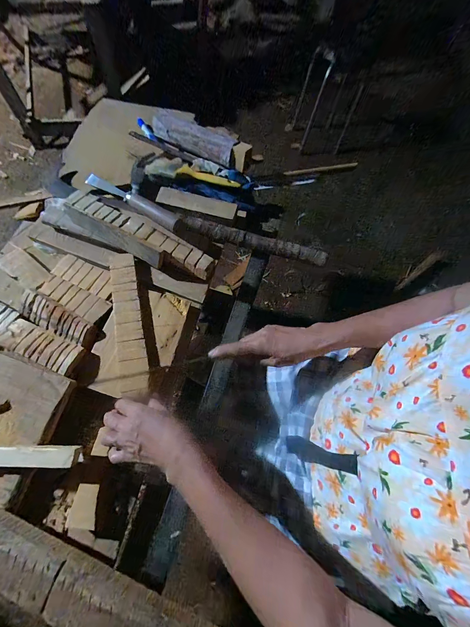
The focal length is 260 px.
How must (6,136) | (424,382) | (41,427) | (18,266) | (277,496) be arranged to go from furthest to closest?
(6,136), (18,266), (277,496), (41,427), (424,382)

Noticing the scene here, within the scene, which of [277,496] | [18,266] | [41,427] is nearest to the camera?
[41,427]

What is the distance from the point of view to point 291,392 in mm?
459

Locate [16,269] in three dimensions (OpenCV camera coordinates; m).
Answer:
(-0.419, -0.086, 0.470)

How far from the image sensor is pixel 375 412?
0.292 metres

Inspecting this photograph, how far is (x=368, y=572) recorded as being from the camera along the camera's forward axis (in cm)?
30.5

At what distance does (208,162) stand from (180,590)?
0.751 m

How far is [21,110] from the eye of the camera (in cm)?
142.0

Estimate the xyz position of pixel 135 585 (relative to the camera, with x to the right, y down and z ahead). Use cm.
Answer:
(-11.6, 31.3, 29.0)

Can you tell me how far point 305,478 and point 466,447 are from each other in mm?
243

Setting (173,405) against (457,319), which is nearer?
(457,319)

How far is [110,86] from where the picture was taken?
167.7cm

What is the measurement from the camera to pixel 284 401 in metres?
0.466

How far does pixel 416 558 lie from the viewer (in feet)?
0.640

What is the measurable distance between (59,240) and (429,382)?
2.005 feet

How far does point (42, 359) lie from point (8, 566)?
24.1 centimetres

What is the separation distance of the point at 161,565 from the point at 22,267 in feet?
1.762

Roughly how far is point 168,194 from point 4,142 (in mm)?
2004

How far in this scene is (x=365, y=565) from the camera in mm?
306

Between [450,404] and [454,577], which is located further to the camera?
[450,404]

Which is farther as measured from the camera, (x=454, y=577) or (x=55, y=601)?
(x=55, y=601)

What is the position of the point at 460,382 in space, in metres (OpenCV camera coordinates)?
(0.183, 0.056, 0.221)

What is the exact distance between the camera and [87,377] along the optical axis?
1.276 ft
